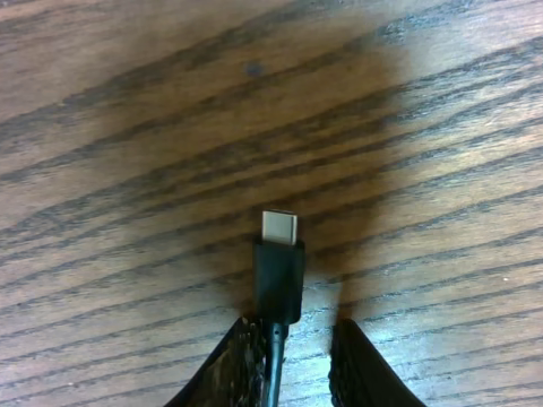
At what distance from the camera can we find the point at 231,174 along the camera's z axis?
0.279 ft

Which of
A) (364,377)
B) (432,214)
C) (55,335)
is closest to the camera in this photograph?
(364,377)

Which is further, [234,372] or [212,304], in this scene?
[212,304]

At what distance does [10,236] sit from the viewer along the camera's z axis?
0.097 meters

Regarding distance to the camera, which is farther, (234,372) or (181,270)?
(181,270)

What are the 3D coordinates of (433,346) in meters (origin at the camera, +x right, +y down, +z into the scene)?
(0.043, 0.038, 0.094)

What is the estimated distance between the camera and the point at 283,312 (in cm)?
8.9

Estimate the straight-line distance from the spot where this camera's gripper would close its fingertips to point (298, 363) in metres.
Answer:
0.011

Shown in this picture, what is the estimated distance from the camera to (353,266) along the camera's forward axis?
89 mm

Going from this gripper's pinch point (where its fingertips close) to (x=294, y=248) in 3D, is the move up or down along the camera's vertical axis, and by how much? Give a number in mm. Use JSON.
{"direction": "up", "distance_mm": 24}

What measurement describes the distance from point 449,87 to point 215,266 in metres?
0.068

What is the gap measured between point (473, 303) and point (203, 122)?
79mm

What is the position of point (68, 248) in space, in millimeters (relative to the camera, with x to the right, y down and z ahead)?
(-51, 11, 96)

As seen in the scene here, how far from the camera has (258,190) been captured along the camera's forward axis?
0.281 ft

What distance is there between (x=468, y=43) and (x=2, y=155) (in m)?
0.106

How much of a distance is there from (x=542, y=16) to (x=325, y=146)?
5.0cm

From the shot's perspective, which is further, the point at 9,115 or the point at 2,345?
the point at 2,345

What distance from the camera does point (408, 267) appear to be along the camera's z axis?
88 millimetres

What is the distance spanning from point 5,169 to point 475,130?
0.353 ft

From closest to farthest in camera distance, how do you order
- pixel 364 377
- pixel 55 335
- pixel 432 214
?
pixel 364 377 < pixel 432 214 < pixel 55 335

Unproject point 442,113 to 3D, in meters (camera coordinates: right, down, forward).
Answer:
(0.037, -0.019, 0.075)

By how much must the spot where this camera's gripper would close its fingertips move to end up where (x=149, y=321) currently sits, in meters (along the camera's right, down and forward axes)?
(-0.040, -0.003, 0.006)

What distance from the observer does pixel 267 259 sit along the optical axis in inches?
3.41

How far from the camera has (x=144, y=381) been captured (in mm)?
108

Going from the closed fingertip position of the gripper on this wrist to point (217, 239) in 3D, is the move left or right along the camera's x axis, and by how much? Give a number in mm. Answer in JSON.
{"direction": "left", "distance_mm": 21}

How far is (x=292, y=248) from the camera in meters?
0.085
